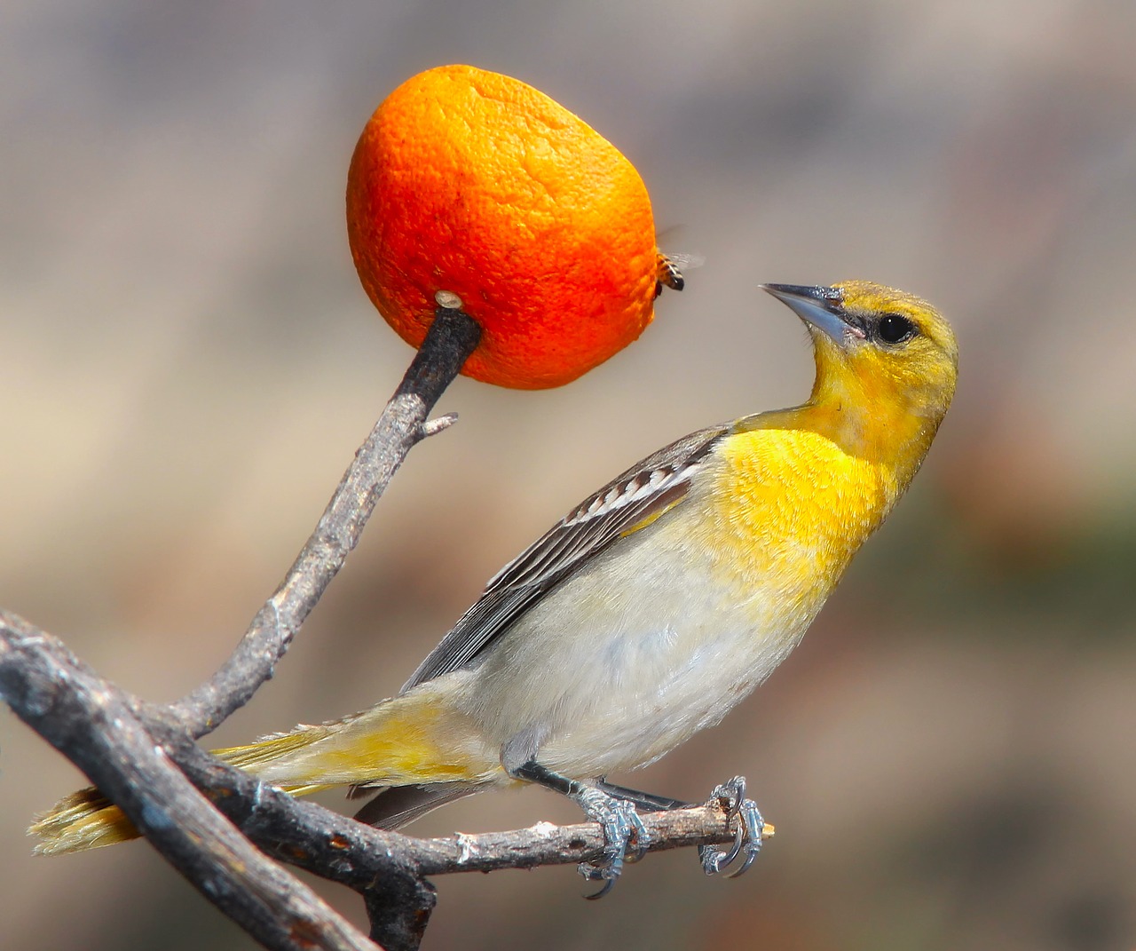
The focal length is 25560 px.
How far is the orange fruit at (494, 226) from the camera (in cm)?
388.0
